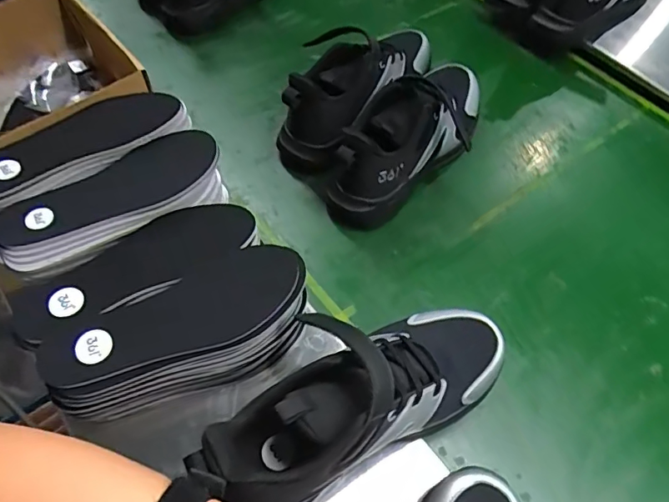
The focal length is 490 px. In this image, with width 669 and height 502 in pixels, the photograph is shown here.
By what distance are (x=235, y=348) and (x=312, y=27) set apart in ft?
1.870

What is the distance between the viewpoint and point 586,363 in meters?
0.494

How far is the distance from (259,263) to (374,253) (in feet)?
0.549

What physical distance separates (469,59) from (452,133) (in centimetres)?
18.5

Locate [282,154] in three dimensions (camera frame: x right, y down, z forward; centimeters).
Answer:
(-6.5, -12.0, 61.8)

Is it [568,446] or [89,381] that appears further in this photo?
[568,446]

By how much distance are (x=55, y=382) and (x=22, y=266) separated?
0.120 meters

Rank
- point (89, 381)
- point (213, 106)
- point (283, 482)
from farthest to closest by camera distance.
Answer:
point (213, 106) > point (89, 381) > point (283, 482)

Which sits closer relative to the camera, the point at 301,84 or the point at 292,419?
the point at 292,419

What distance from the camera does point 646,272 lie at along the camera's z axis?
1.799 ft

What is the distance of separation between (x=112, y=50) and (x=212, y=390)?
40.4cm

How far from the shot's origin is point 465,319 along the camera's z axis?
0.436 metres

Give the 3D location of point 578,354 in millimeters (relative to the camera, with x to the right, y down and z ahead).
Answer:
(247, 105, 500)

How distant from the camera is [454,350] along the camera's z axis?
421 millimetres

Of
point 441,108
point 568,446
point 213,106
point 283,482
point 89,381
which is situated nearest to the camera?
point 283,482

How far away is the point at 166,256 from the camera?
432 mm

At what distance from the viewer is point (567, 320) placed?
1.704 feet

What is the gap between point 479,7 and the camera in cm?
77.2

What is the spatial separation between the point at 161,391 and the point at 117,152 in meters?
0.227

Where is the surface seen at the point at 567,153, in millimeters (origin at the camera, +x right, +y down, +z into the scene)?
(306, -129, 649)

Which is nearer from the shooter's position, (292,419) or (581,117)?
(292,419)

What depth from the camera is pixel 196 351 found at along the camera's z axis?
38.8cm

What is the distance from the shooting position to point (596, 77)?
0.719 m
